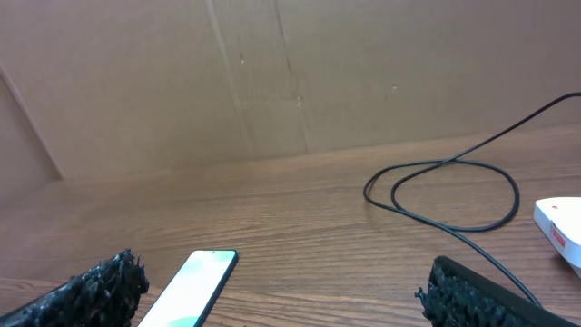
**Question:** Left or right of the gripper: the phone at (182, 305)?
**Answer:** It's left for the phone at (182, 305).

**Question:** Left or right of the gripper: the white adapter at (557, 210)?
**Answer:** It's right for the white adapter at (557, 210).

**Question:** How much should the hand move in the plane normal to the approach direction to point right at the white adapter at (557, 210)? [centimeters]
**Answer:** Shift 27.6 cm right and 9.8 cm down.

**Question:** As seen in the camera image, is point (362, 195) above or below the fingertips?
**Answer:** In the camera image, point (362, 195) is above the fingertips.

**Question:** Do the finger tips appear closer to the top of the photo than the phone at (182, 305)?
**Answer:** Yes.

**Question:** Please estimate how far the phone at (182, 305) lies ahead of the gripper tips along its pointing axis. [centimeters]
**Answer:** Estimated 16.5 cm.

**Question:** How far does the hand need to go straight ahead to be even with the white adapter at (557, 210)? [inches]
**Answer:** 7.2 in from the fingertips.

